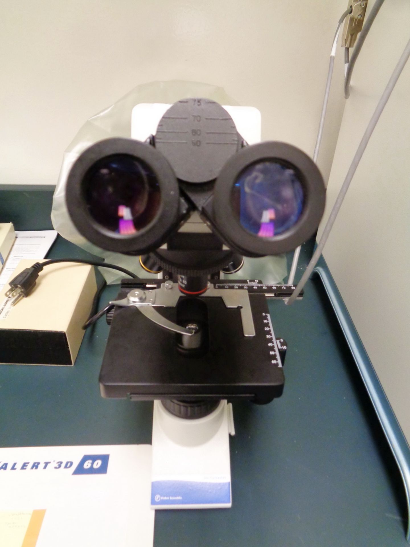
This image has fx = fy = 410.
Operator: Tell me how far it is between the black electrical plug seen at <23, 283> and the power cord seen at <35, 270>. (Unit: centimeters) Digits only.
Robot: 1.7
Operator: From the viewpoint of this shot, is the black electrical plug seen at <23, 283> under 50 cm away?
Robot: Yes.
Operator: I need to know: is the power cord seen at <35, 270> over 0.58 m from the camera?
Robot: No.
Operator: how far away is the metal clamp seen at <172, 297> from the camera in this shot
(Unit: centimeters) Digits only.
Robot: 27.1
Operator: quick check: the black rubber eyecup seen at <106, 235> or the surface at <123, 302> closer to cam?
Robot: black rubber eyecup seen at <106, 235>
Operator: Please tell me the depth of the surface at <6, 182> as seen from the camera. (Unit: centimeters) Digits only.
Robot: 45.6
